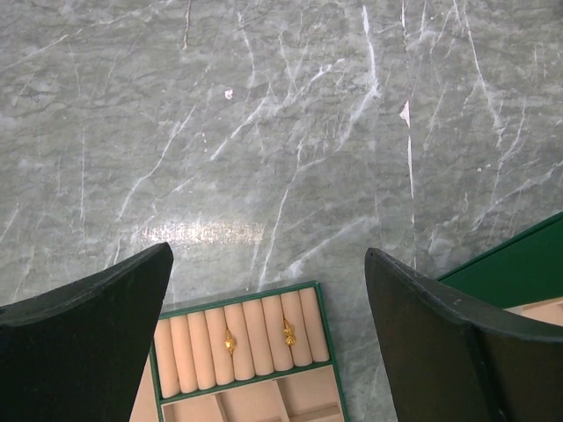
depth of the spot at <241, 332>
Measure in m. 0.288 meters
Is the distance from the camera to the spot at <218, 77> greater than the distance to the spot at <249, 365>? yes
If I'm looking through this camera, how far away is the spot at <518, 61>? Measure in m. 0.355 meters
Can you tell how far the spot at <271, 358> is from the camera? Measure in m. 0.287 meters
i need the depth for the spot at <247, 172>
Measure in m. 0.329 meters
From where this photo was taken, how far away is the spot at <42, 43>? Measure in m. 0.342 meters
